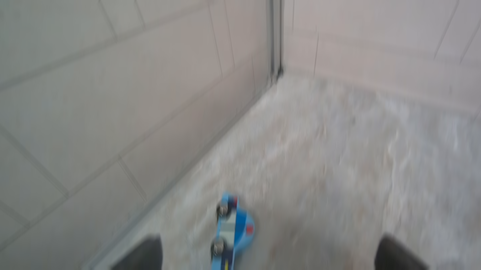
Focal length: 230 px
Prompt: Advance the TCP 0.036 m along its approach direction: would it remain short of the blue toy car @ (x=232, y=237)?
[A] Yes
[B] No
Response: A

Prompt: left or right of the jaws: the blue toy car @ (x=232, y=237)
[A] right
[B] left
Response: B

